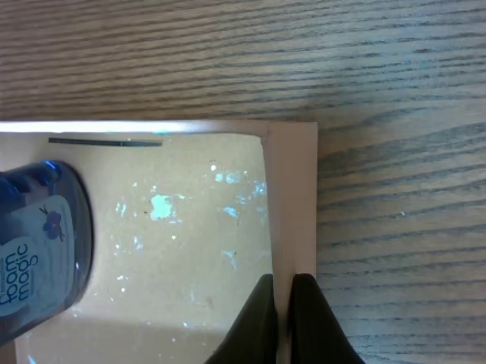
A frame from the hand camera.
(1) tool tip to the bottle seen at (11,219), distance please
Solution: Approximately 13.1cm.
